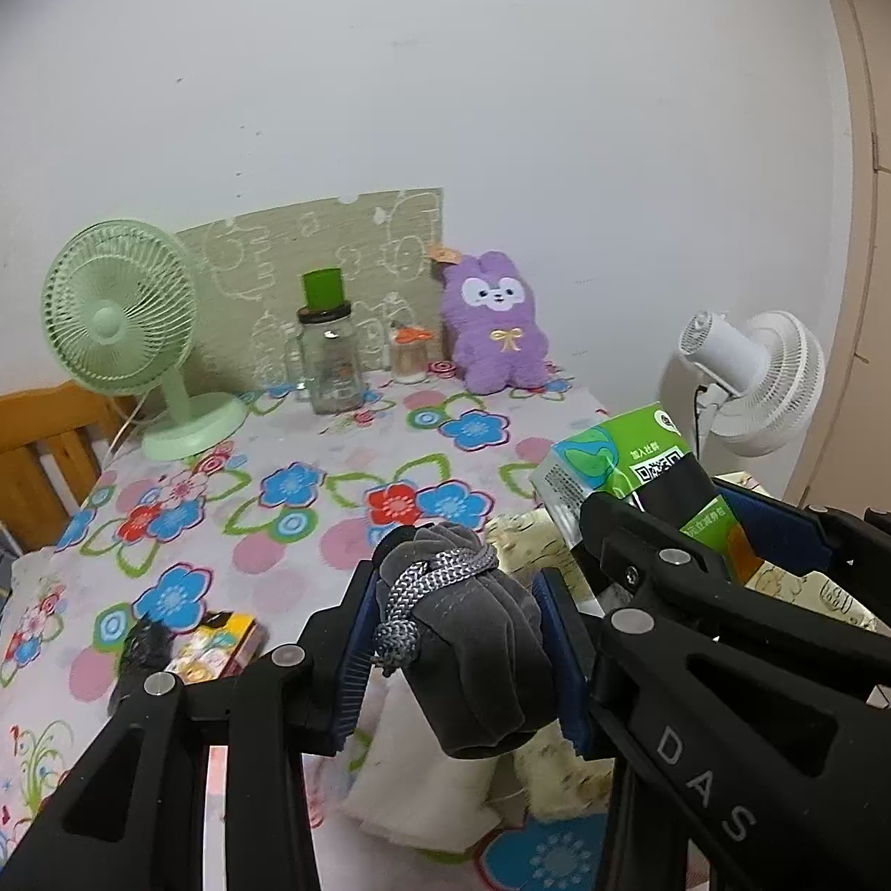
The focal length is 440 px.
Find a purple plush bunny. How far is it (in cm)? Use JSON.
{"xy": [488, 303], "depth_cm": 58.2}
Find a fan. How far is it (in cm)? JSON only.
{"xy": [767, 365], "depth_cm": 62.0}
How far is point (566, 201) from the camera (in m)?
0.62
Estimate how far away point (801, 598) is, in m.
0.20
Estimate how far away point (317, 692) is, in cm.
6.8
